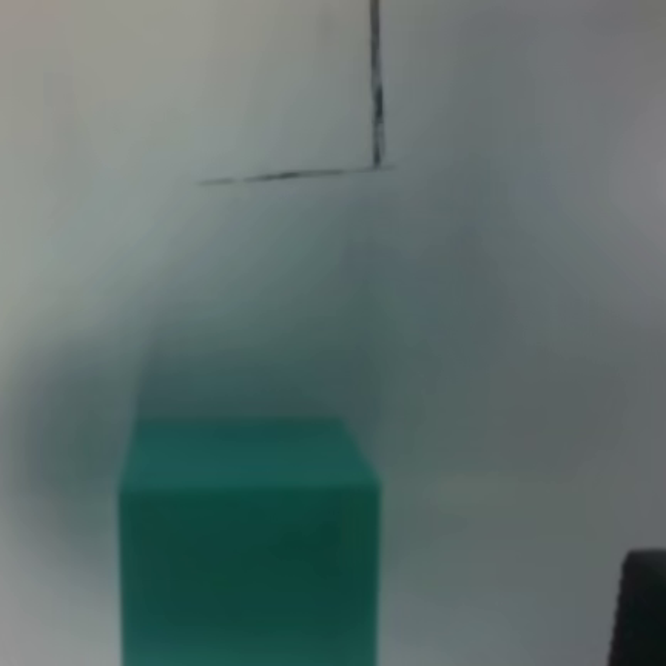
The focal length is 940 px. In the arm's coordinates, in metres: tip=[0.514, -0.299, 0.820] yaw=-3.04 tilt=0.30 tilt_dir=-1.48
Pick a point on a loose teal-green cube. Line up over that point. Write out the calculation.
Loose teal-green cube: at (247, 571)
Going straight down, the gripper lands at: (255, 561)
Gap right in the picture ≈ -0.001 m
Gap up in the picture ≈ -0.001 m
Picture right, in the arm's axes = (cos(yaw), sin(yaw)) = (cos(-3.04), sin(-3.04)) = (-0.995, -0.101)
Picture up, in the arm's axes = (-sin(yaw), cos(yaw)) = (0.101, -0.995)
Move = gap right × picture right + gap up × picture up = -0.001 × (-0.995, -0.101) + (-0.001) × (0.101, -0.995) = (0.001, 0.001) m
New position = tip + move = (0.514, -0.299) + (0.001, 0.001) = (0.515, -0.298) m
Length of the move = √(0.001² + 0.001²) = 0.001 m
Lined up before moving (within 0.02 m)? 0.001 < 0.02, so yes
